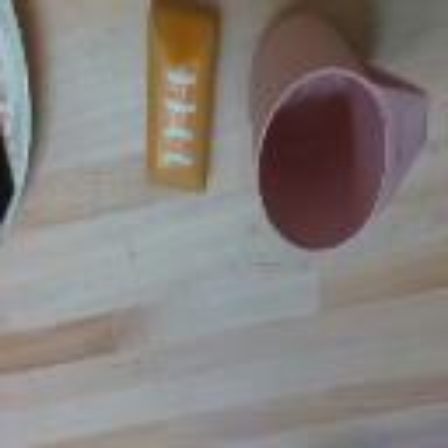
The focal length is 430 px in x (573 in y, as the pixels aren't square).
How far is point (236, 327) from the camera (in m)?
0.392
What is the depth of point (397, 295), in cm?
38.5
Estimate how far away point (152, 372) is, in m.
0.405
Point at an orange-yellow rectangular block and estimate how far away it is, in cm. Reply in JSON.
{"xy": [180, 92], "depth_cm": 29.2}
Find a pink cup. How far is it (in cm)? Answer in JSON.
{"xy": [323, 148], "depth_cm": 32.3}
